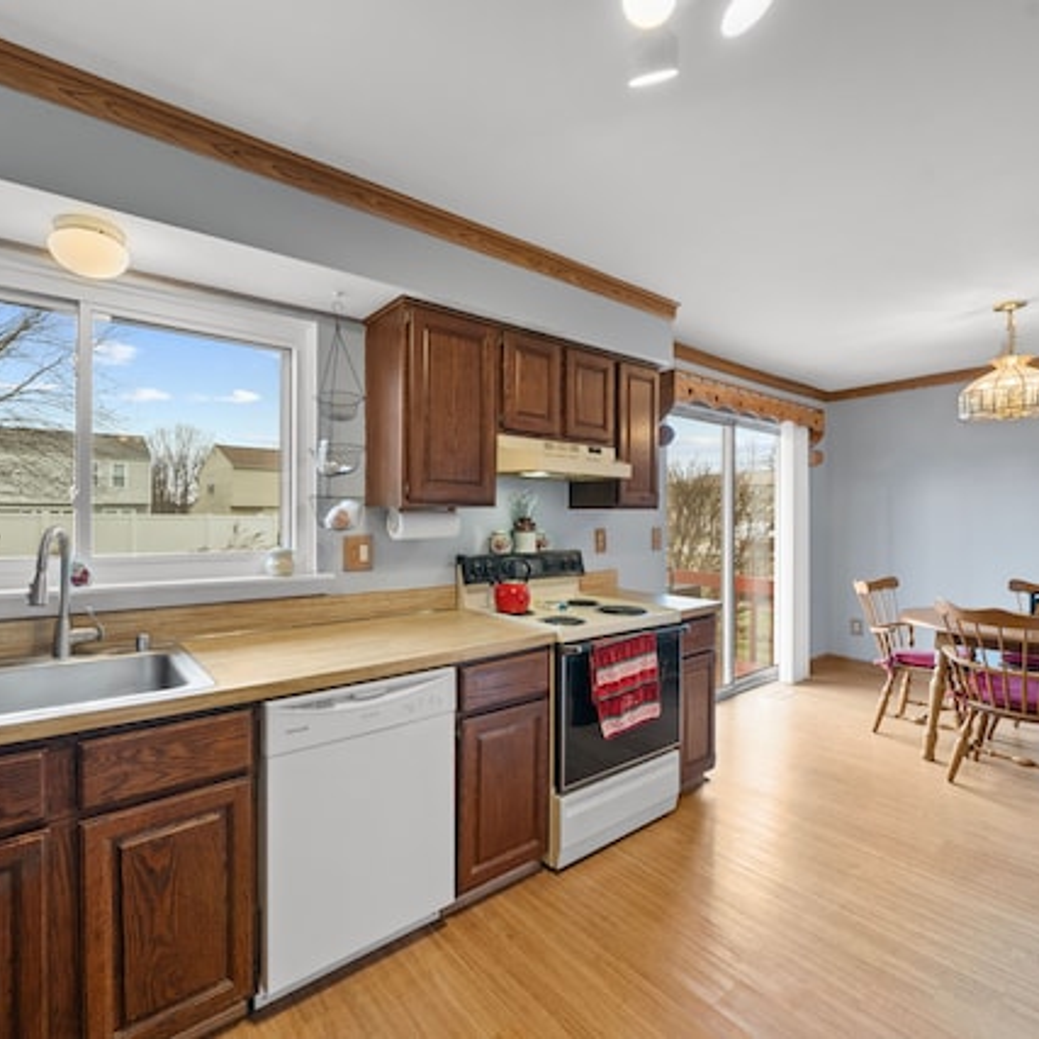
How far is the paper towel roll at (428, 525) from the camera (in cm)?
225.9
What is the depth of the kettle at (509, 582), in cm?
239.1
